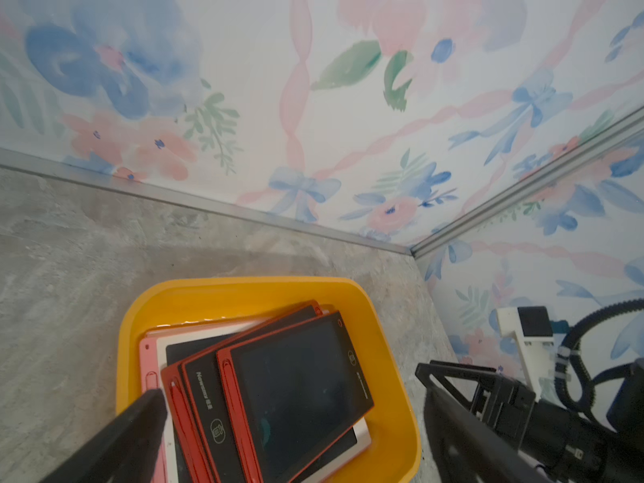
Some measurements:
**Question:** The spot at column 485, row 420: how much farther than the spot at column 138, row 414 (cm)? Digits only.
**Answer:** 20.2

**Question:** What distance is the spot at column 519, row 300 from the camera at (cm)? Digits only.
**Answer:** 69.4

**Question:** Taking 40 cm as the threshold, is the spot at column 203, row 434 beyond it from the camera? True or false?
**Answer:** false

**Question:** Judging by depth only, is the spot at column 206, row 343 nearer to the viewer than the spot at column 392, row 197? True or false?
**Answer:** true

